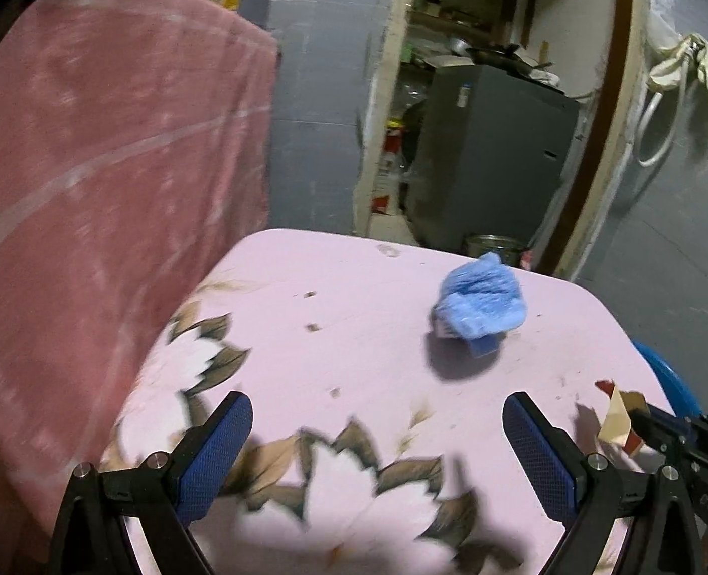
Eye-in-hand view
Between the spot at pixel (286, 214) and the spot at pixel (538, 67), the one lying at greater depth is the spot at pixel (538, 67).
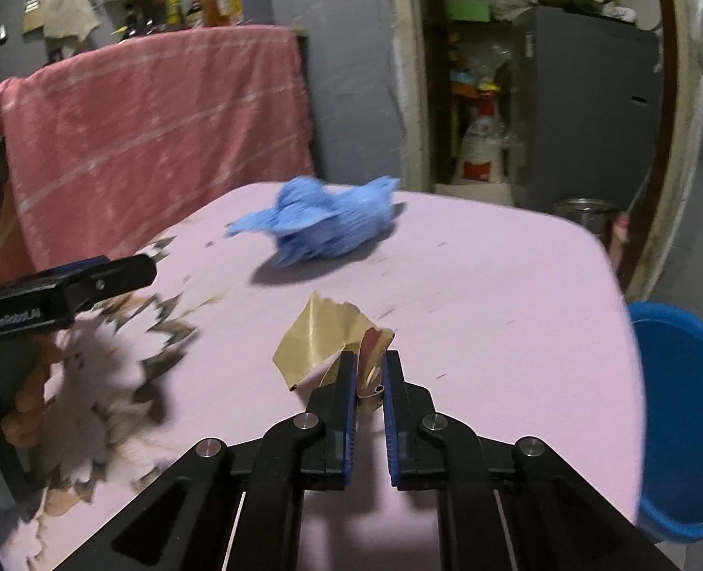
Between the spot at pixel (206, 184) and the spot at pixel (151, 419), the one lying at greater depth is the spot at pixel (206, 184).
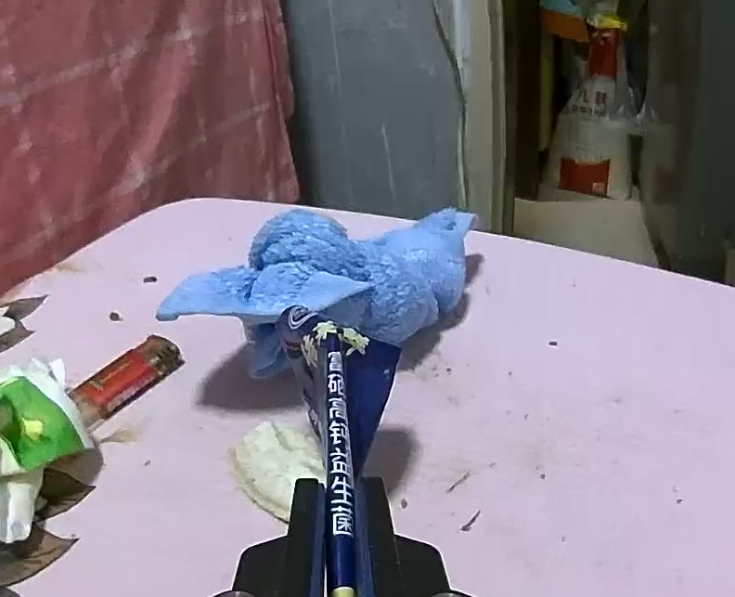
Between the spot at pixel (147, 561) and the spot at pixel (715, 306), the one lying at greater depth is the spot at pixel (715, 306).
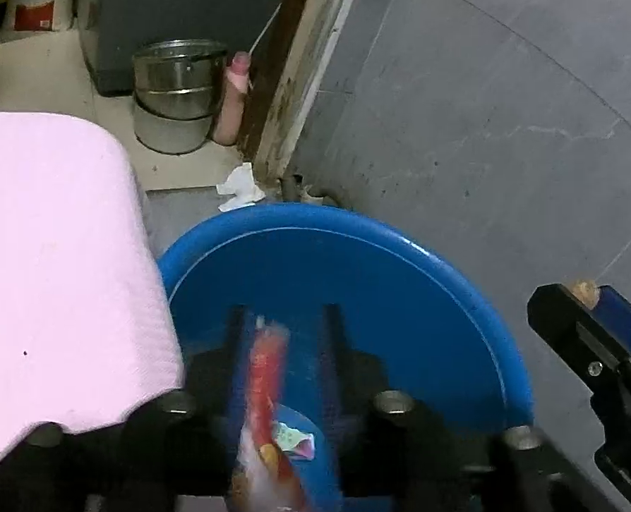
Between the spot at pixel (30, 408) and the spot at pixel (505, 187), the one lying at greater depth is the spot at pixel (505, 187).
